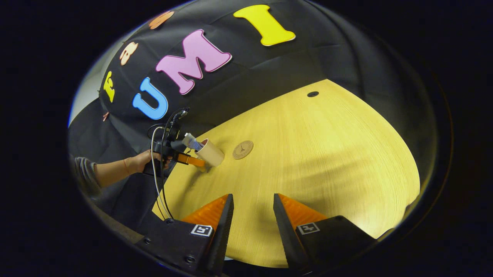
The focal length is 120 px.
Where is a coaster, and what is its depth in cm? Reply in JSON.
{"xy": [243, 149], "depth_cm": 42.9}
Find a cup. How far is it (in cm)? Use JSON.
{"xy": [211, 154], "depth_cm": 43.8}
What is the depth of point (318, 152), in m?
0.24
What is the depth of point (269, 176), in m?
0.28
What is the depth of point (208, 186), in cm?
39.4
